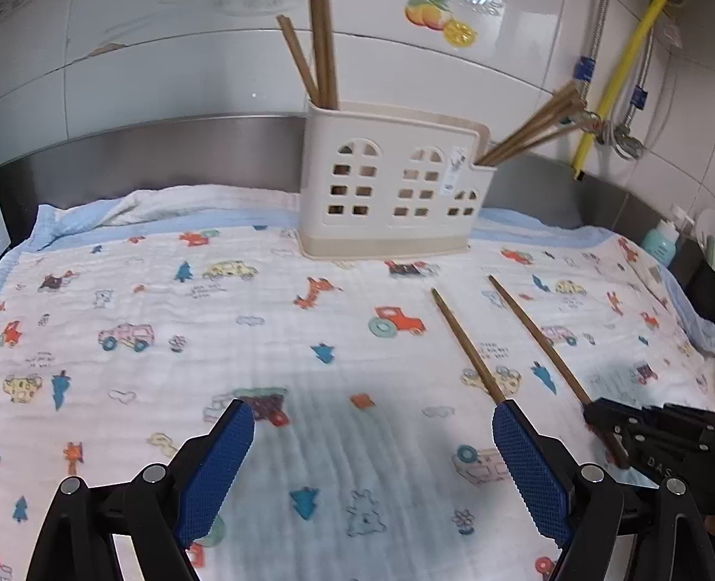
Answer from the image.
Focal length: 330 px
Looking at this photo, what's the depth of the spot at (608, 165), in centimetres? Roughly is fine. 48 cm
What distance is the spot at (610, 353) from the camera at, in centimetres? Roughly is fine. 27 cm
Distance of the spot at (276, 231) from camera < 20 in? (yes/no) yes
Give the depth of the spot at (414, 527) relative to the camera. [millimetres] 144 mm
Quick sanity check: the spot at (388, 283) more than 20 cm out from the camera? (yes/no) yes
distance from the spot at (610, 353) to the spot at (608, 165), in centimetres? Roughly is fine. 44 cm
